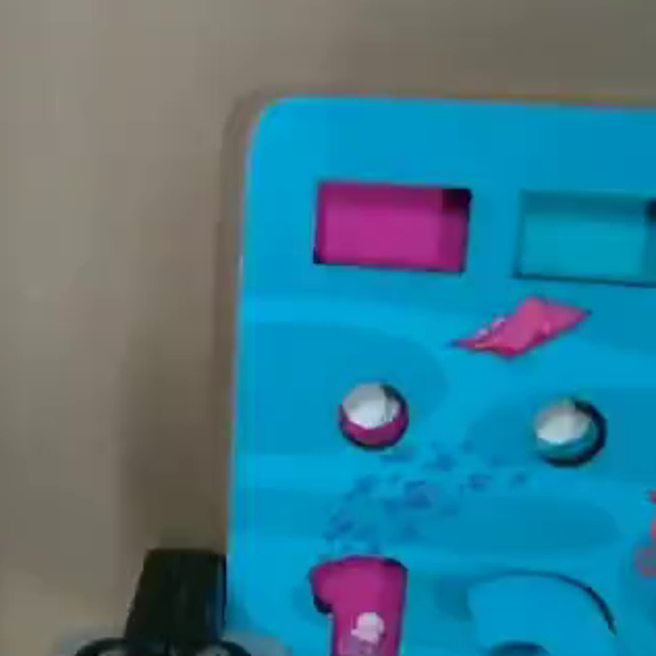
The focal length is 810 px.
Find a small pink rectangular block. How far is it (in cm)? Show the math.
Pixel: (399, 227)
Edge pixels: (319, 221), (466, 231)
Size in pixels = √((466 − 319)² + (231 − 221)²) = 147 px
Real size ≈ 2.3 cm
Depth = focal length × real size ÷ size in pixels = 810 × 2.3 ÷ 147 = 12.7 cm
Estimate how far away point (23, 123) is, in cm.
14.3
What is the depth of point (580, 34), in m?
0.127
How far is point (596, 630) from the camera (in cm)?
13.5
